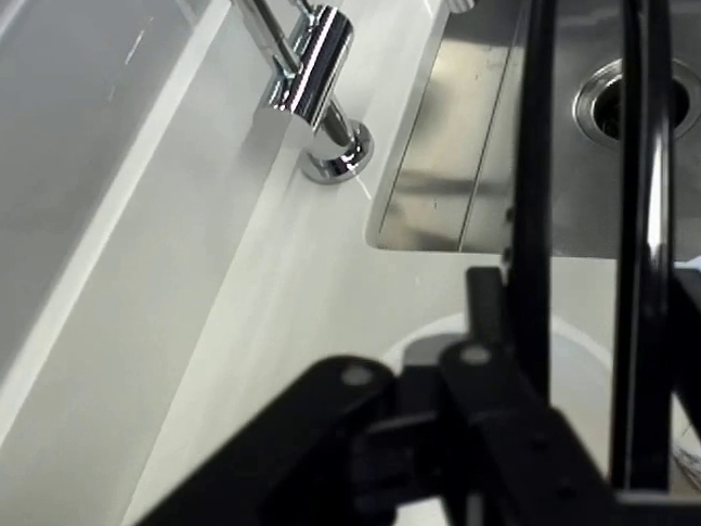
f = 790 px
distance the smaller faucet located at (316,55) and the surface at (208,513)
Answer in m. 0.441
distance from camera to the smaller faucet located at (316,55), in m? 0.505
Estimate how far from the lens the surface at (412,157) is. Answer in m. 0.582
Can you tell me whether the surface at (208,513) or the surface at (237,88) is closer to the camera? surface at (208,513)
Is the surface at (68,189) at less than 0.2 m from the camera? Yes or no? no
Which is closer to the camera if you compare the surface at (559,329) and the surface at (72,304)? surface at (559,329)
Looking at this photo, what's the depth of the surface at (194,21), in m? 0.525
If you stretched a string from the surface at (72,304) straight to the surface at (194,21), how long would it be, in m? 0.204
